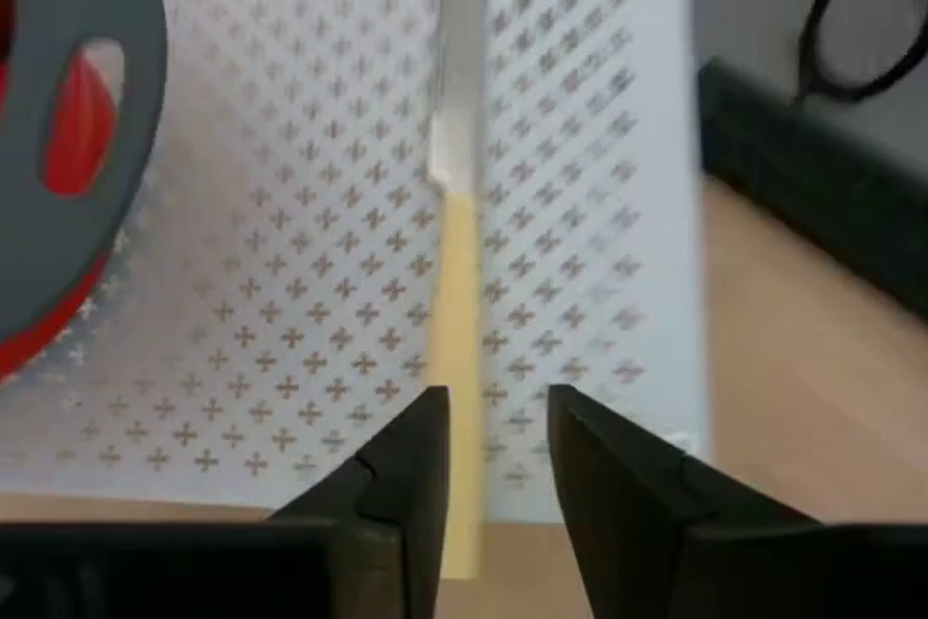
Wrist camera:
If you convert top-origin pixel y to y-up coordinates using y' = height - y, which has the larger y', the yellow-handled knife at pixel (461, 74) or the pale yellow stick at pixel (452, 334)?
The yellow-handled knife.
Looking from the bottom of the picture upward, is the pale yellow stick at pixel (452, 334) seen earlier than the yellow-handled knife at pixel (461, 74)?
Yes.
